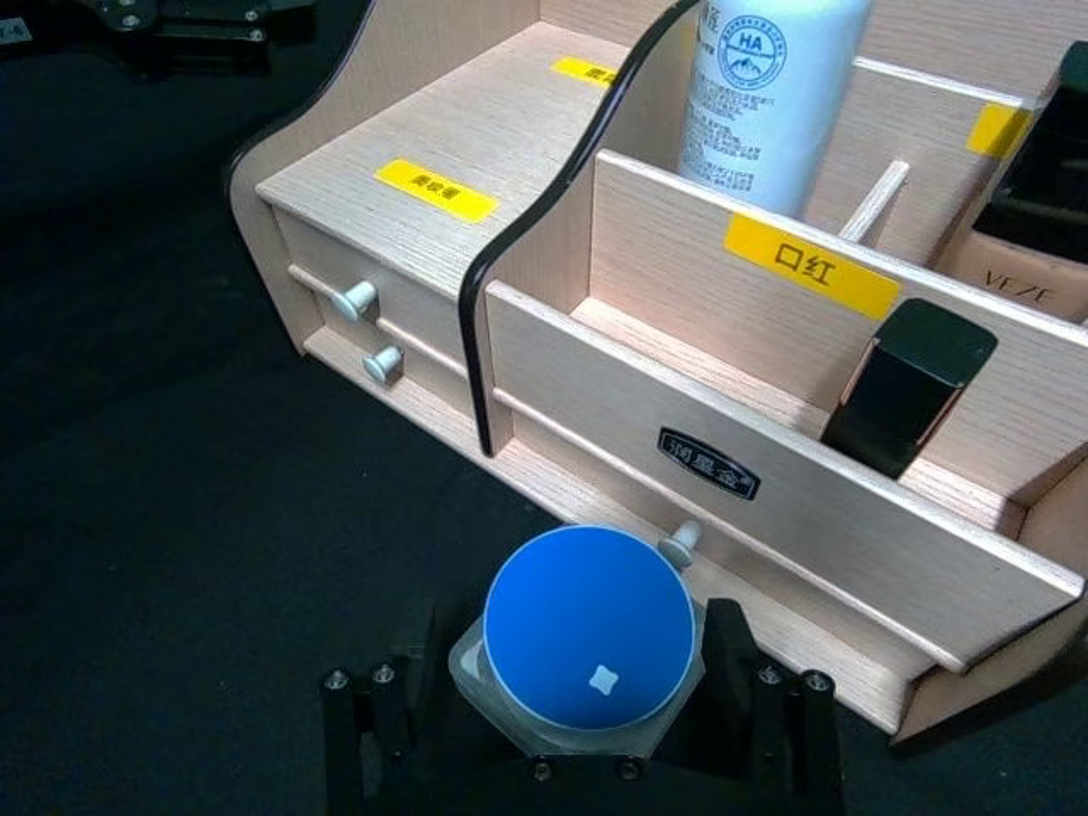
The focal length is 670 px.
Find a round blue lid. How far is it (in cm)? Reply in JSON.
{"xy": [587, 612], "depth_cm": 17.0}
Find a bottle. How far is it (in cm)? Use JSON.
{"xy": [772, 67], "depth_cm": 17.3}
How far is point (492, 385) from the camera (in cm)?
22.8
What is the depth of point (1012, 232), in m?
0.17
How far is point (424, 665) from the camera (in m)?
0.14
